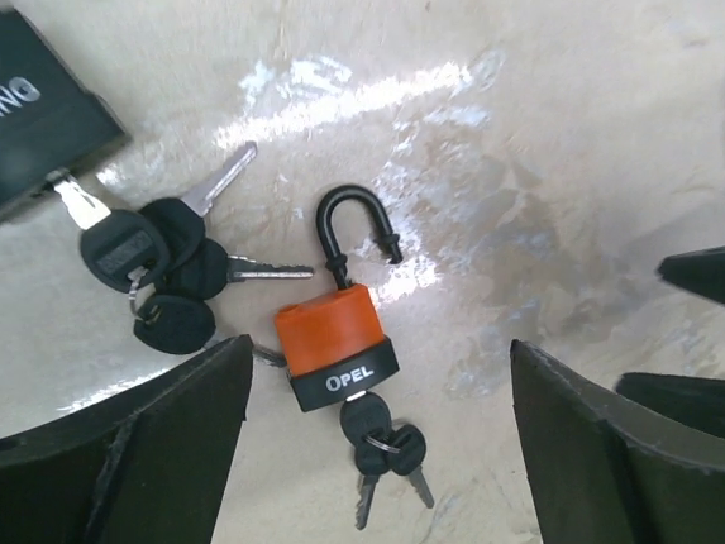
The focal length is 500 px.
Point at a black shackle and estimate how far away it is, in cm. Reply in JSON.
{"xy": [386, 238], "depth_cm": 21.7}
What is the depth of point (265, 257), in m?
0.209
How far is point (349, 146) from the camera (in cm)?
21.3
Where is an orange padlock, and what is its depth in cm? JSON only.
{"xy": [338, 351], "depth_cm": 20.3}
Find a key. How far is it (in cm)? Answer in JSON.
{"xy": [122, 243], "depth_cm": 17.2}
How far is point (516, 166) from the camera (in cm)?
24.2
